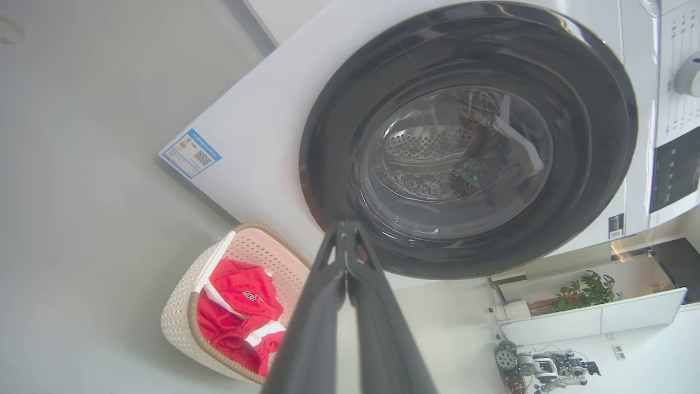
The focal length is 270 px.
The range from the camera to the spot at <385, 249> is 0.523 metres.
